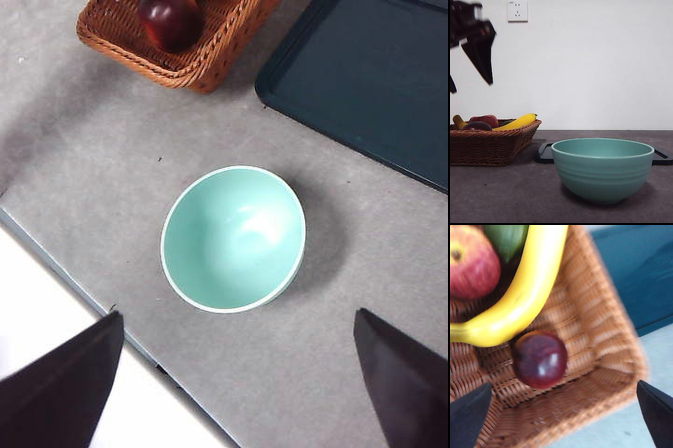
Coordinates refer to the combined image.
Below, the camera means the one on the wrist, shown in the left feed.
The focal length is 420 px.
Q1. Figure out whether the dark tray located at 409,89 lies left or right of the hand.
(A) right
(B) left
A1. (A) right

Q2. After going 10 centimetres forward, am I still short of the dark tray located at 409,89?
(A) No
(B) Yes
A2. (B) Yes

